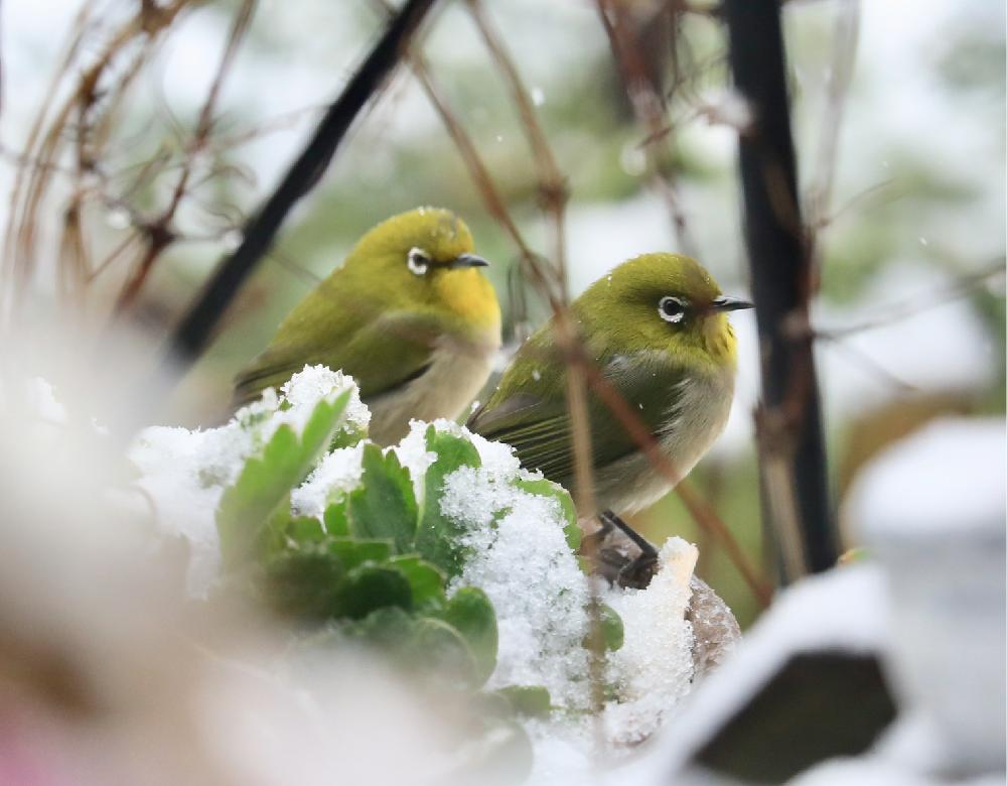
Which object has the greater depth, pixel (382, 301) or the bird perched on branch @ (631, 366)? That would be pixel (382, 301).
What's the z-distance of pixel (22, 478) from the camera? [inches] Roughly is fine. Somewhere near 8 inches.
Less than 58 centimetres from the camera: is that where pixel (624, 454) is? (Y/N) Y
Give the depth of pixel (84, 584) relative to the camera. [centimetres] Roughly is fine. About 20 centimetres.
